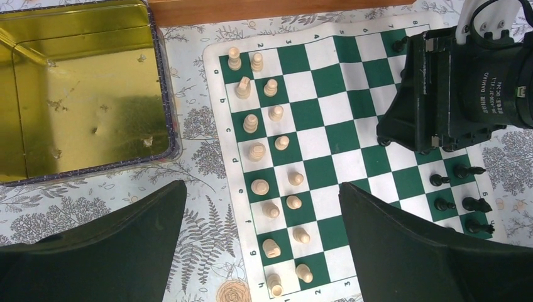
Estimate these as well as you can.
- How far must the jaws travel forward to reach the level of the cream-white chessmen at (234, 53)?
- 20.5 centimetres
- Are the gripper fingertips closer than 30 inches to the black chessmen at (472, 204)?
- yes
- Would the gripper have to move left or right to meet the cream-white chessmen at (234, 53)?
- left
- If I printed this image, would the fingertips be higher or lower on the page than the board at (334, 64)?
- lower
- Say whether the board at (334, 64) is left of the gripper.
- no
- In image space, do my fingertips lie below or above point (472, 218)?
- above
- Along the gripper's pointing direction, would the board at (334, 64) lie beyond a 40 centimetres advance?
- no
